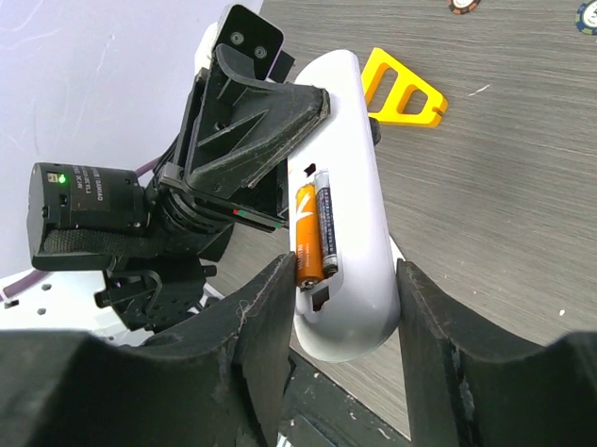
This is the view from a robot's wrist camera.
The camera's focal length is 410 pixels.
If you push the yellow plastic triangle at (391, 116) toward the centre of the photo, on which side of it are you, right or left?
Right.
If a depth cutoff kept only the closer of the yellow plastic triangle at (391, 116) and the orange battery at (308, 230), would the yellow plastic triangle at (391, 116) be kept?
No.
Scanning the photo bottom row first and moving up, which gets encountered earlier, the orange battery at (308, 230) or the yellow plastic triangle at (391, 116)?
The orange battery.
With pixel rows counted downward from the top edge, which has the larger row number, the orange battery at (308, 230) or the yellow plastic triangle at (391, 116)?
The orange battery.
